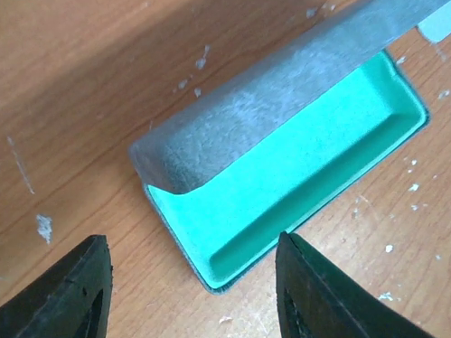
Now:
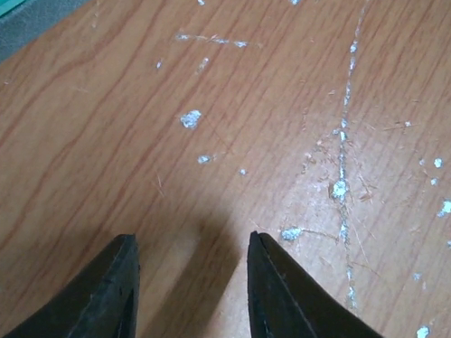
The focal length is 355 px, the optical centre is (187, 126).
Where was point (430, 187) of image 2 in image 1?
[407, 173]
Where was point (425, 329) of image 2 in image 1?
[391, 246]
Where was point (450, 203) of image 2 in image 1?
[416, 185]
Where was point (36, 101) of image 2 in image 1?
[231, 63]
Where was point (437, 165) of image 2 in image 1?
[413, 163]
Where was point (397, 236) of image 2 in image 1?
[385, 191]
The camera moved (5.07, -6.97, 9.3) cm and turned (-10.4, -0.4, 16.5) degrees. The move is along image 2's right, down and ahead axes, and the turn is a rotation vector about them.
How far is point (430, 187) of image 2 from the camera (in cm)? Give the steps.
Match in image 1: (407, 173)
Lens distortion: small
Without the rotation = (407, 173) rotated by (10.4, 0.4, -16.5) degrees = (407, 44)
Parallax in y = 44 − 187 = -143 px
Pixels from centre = 44 − 126 = -82 px
Depth = (focal length × move down − pixels from centre × move ahead) ÷ parallax = (355 × (-6.97) − (-82) × 9.3) ÷ (-143) = (-2474.35 − (-762.6)) ÷ (-143) = -1711.75 ÷ (-143) = 12.0 cm
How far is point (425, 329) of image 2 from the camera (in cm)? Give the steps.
Match in image 1: (391, 246)
Lens distortion: small
Without the rotation = (391, 246) rotated by (10.4, 0.4, -16.5) degrees = (404, 118)
Parallax in y = 118 − 329 = -211 px
Pixels from centre = 118 − 126 = -8 px
Depth = (focal length × move down − pixels from centre × move ahead) ÷ parallax = (355 × (-6.97) − (-8) × 9.3) ÷ (-211) = (-2474.35 − (-74.4)) ÷ (-211) = -2399.95 ÷ (-211) = 11.4 cm
